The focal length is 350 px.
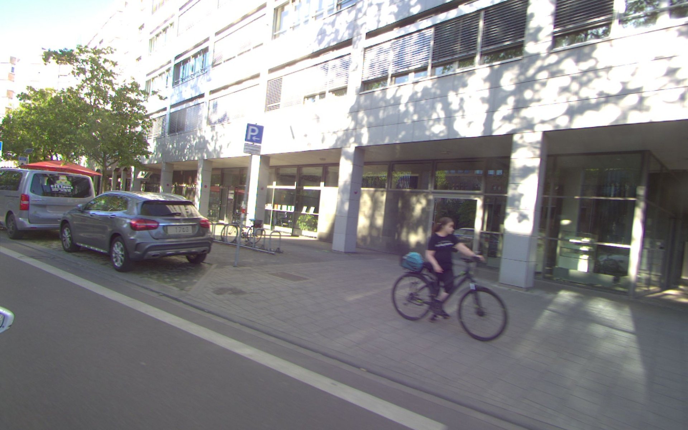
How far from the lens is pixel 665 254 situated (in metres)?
13.0

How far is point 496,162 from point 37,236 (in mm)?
14942

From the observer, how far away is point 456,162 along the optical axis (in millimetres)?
12500

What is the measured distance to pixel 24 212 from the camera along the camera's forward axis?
921 centimetres

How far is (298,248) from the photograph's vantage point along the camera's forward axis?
13531mm

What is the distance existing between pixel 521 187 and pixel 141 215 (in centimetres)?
838

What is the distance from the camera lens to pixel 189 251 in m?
7.25

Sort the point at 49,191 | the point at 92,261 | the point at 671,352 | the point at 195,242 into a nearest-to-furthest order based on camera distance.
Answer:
1. the point at 671,352
2. the point at 195,242
3. the point at 92,261
4. the point at 49,191

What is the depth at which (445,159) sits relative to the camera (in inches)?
502

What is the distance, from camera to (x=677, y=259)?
13327 millimetres

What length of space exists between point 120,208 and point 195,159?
1551 centimetres

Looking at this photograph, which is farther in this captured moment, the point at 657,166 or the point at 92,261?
the point at 657,166

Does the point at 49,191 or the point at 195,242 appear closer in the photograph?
the point at 195,242

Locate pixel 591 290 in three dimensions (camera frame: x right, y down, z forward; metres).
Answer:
(6.68, 1.72, 9.61)

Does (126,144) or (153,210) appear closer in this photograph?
(153,210)

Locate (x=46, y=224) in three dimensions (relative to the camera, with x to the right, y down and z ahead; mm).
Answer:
(-8148, -15, 9627)

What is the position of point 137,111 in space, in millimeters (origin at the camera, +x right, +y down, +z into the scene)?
(-12594, -6591, 21379)

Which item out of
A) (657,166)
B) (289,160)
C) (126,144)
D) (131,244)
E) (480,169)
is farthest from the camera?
(126,144)

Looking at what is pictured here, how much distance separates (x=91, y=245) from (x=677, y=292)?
56.2 feet

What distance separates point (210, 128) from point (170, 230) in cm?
1479

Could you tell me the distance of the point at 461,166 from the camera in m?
13.9

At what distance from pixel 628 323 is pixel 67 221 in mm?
12045

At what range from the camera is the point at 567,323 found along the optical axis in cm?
618
